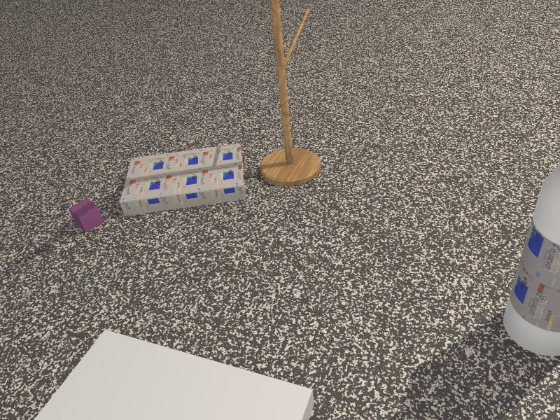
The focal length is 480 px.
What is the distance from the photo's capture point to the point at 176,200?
77.2 centimetres

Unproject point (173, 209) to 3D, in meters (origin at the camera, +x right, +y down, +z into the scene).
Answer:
(-0.173, -0.001, 0.782)

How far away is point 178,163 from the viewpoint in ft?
2.76

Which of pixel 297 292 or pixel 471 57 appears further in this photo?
pixel 471 57

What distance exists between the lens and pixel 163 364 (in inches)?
20.28

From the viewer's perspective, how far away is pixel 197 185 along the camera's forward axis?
0.78 m

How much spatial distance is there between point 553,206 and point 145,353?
431 millimetres

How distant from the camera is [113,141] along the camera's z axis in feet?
3.24

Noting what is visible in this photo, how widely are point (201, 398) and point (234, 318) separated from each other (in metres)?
0.13

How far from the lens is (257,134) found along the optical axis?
950 mm

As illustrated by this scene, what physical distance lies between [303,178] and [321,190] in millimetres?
36

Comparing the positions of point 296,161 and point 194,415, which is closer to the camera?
point 194,415

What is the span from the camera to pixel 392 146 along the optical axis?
86.9cm

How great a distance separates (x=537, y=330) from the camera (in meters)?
0.50

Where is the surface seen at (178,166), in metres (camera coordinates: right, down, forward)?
(-0.175, -0.074, 0.831)

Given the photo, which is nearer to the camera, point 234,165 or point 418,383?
point 418,383

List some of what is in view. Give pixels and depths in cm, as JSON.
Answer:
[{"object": "block", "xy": [86, 215], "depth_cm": 74.4}, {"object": "book", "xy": [183, 180], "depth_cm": 79.7}]

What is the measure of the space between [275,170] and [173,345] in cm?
35.6
